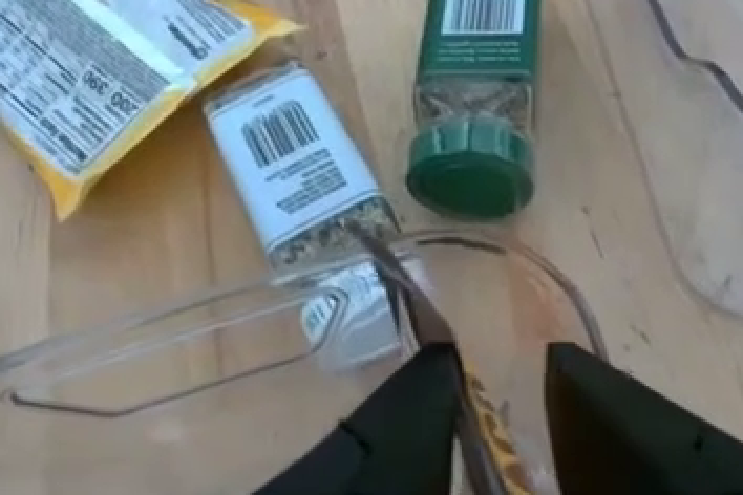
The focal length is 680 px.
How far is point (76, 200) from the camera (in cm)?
26.0
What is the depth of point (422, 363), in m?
0.09
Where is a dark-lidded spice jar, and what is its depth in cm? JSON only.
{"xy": [473, 156], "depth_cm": 22.1}
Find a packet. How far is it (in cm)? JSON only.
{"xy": [85, 36], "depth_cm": 27.7}
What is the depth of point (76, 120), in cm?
26.9
